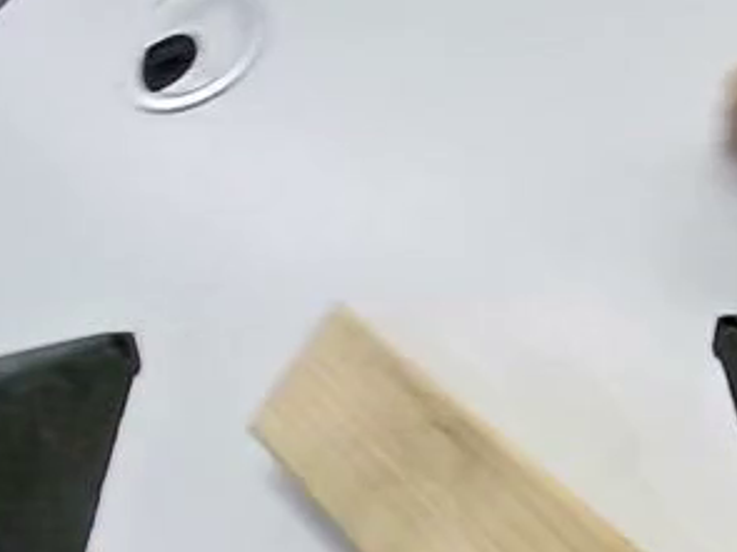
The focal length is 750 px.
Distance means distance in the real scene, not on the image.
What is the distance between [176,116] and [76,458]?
0.222 m

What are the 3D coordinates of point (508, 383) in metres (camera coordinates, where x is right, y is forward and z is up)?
(0.035, 0.184, -0.027)

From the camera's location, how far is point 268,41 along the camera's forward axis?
0.291 metres

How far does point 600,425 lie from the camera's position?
0.171m

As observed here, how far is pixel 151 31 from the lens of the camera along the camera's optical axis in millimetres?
316

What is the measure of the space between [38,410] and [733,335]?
0.260 feet

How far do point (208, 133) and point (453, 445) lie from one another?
0.161 metres

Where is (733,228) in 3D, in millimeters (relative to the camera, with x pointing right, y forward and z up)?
(90, 187, 12)

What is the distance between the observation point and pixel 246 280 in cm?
23.3

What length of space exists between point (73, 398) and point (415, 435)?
0.099 m

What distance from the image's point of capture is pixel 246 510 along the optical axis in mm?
191

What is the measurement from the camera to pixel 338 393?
0.180 m

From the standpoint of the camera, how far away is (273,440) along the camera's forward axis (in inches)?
7.13

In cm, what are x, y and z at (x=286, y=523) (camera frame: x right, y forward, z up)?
(-2.0, 18.5, -6.2)

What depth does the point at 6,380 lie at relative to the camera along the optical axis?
7.0 cm

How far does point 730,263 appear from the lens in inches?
7.18
